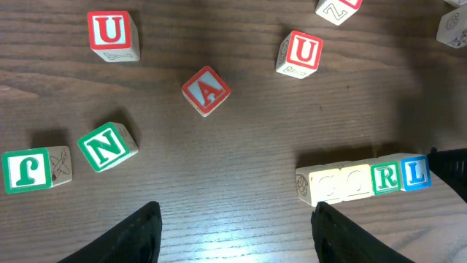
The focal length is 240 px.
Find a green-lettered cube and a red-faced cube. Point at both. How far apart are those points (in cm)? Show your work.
Green-lettered cube: pixel (36, 167), depth ≈ 17.1 cm
Red-faced cube: pixel (205, 90), depth ≈ 19.2 cm
Offset in the image plane ≈ 13.4 cm
Depth offset = 19.2 - 17.1 = 2.1 cm
Straight-line distance = √(offset in the image plane² + depth offset²) = √(13.4² + 2.1²) = 13.6 cm
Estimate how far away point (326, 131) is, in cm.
24.1
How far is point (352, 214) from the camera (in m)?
0.243
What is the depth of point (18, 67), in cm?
19.8
